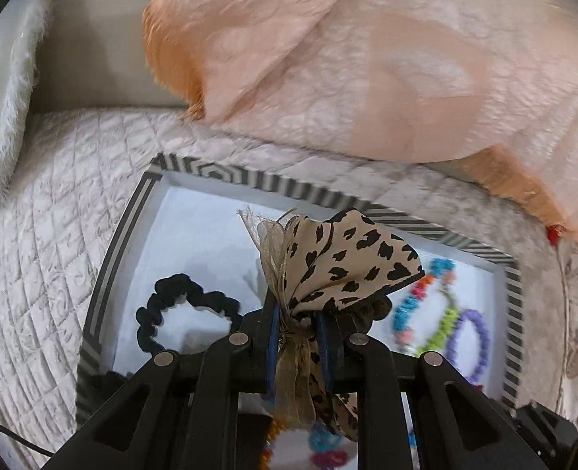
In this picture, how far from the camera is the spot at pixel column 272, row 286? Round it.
Depth: 4 inches.
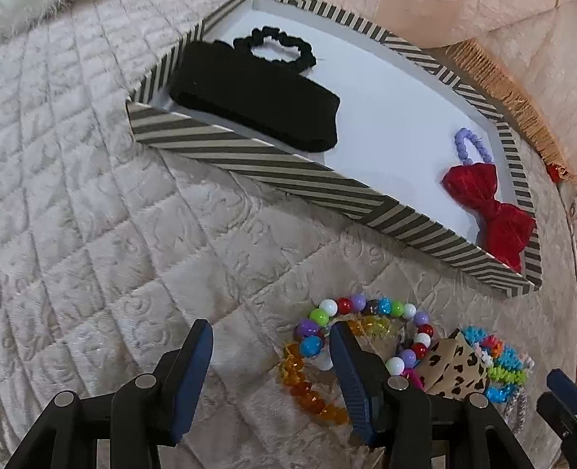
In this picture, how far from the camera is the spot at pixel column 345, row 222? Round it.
Depth: 7 inches.
